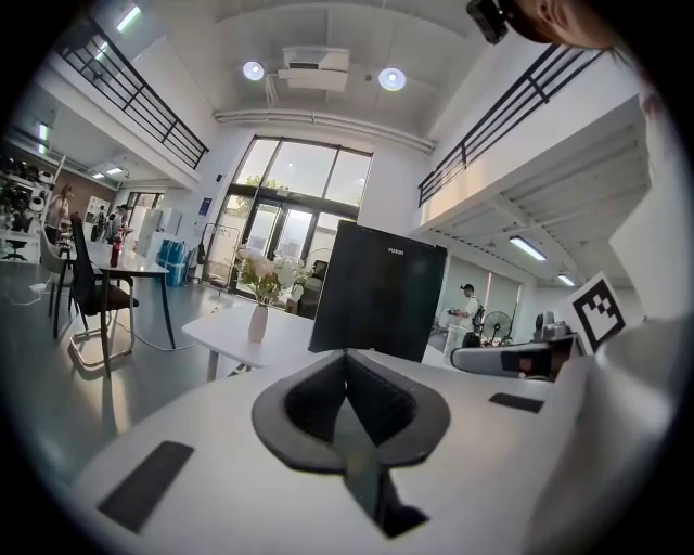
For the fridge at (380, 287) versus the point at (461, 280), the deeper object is the point at (461, 280).
